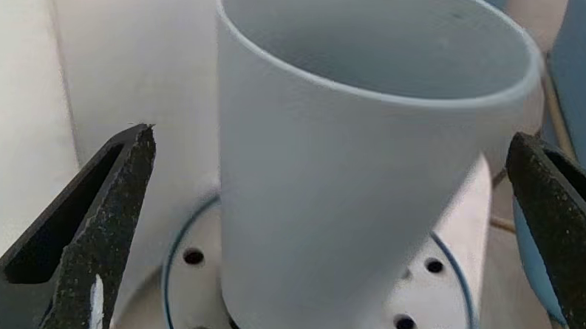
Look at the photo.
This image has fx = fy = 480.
depth to the grey-blue cup seen at (346, 147) (millimetres)	99
the point at (258, 198) or the point at (365, 119) farther away	point at (258, 198)
closer to viewer the point at (189, 84) vs the point at (66, 87)	point at (66, 87)
depth to the point at (179, 12) (millimetres)	161
the point at (449, 305) distance from viewpoint (millimetres)	195
